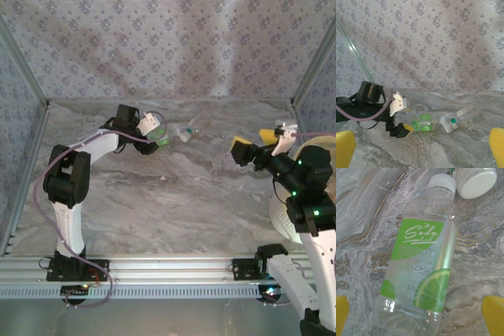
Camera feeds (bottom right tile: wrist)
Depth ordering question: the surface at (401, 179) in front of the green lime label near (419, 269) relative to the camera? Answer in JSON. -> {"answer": false}
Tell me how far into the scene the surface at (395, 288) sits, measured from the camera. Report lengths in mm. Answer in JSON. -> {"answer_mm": 108}
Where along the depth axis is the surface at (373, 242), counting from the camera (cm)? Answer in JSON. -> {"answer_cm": 19.0}
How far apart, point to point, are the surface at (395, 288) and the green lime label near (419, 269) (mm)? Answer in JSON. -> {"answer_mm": 25}
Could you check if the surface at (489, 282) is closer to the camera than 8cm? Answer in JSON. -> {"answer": false}
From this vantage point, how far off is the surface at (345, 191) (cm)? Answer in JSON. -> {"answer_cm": 22.7}
